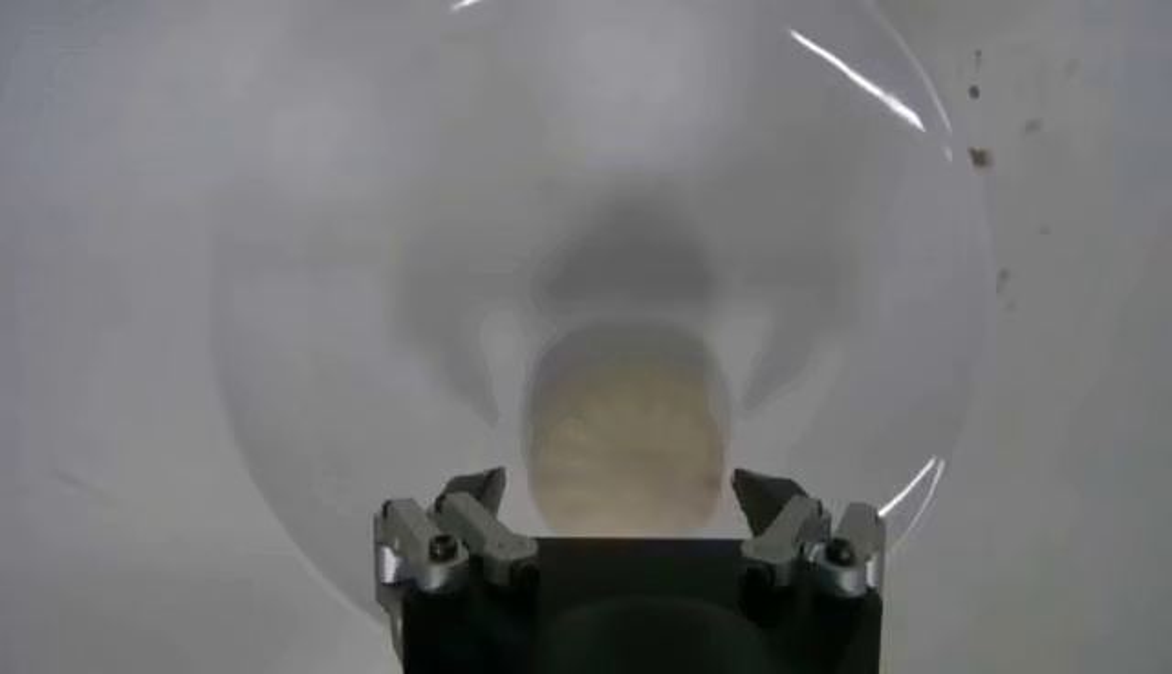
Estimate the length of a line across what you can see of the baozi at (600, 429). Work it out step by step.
Physical size ≈ 9.0 cm
Edge pixels: (524, 429), (727, 429)
Apparent size = 727 - 524 = 203 px
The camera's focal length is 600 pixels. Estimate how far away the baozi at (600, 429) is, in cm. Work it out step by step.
Distance from the camera = focal length * physical size / apparent size = 600 * 9.0 / 203 = 26.6 cm
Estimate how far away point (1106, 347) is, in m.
0.276
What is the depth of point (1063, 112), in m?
0.274
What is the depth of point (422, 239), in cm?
25.6
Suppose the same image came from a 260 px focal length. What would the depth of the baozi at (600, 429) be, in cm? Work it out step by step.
Distance from the camera = focal length * physical size / apparent size = 260 * 9.0 / 203 = 11.5 cm
